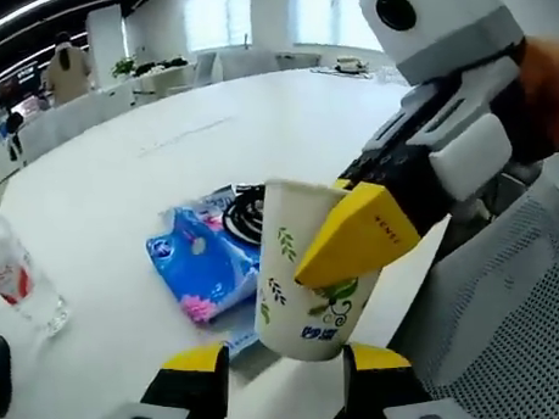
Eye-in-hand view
Prompt: The paper cup located at (288,291) or the blue tissue pack located at (201,263), which one's closer?
Response: paper cup

Prompt: How far is the spot at pixel (240,324) from me, looking through this camera in cm?
Response: 19.0

Prompt: which is nearer, the spot at pixel (328,33) or the spot at pixel (179,138)
Response: spot at pixel (179,138)

Prompt: what depth is the spot at pixel (326,73) at
(in cm)
Response: 140.9

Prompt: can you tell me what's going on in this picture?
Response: a robot gripper with yellow tips is holding a paper cup over a table, with a blue packet, a coiled black cable and a clear bottle nearby and a person in the background.

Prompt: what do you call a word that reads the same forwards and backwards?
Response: it's called a palindrome, like 'level'.

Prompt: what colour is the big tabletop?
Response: white

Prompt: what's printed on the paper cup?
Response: leafy sprigs, swirls and some blue lettering

